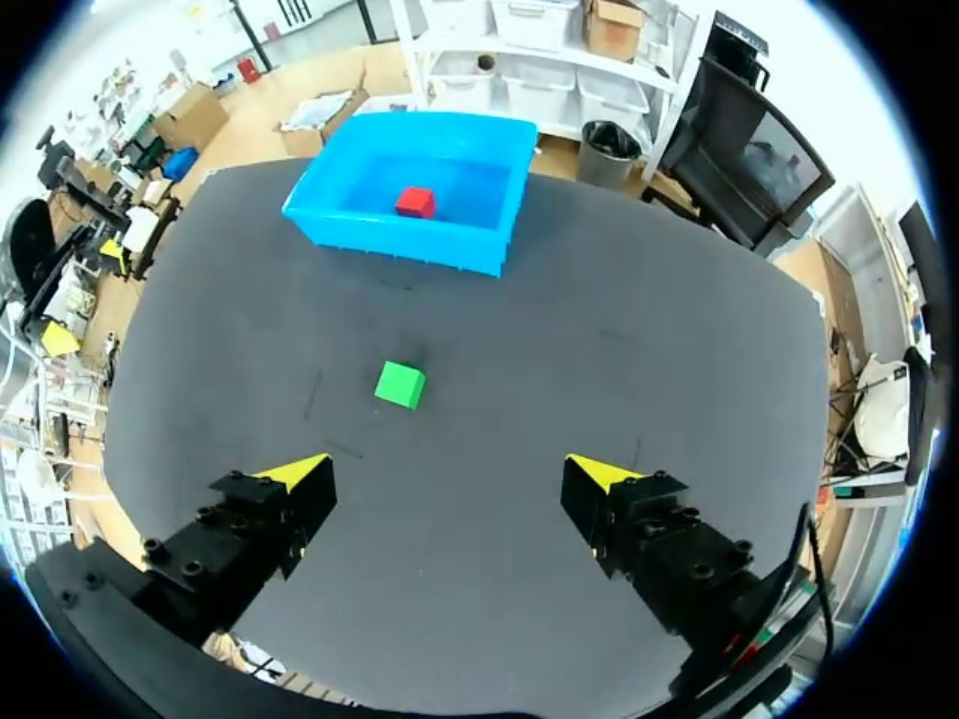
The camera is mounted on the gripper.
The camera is 26 cm above the table.
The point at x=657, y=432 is 0 cm above the table.
